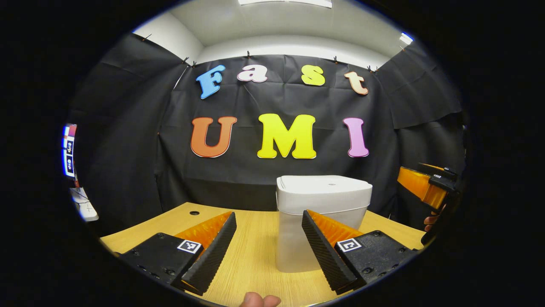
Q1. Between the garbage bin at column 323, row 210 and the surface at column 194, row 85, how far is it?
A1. It comes to 112.9 cm.

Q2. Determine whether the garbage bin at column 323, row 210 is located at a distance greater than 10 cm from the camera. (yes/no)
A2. Yes.

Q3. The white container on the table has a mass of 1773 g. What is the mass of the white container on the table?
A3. The white container has a mass of 1773 g.

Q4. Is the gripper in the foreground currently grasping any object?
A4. No, the jaws of the foreground gripper are open and hold nothing.

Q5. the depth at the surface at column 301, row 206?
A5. 19.9 cm.

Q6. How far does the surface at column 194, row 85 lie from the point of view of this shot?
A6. Looks like 78.2 cm.

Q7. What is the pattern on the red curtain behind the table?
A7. The curtain is black and plain.

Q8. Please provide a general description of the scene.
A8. A gripper with black and orange jaws extends over a light wooden table on which a white container stands. Behind it, large colourful letters are displayed on a black curtain, and part of another orange and black gripper is visible at the right.

